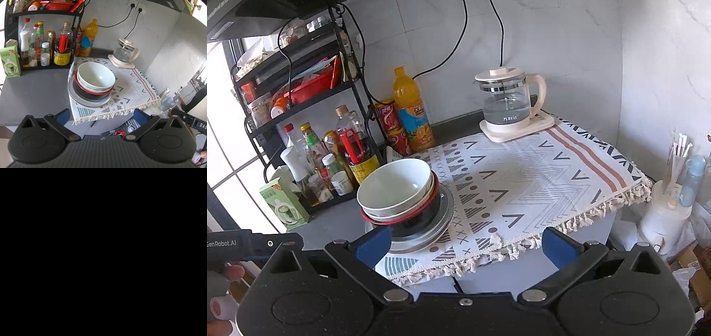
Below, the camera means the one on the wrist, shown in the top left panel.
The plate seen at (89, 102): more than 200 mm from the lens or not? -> yes
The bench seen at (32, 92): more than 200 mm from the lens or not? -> yes
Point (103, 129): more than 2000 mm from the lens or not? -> no
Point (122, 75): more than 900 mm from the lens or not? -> no
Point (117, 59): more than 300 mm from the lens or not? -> yes
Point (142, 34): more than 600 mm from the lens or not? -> yes
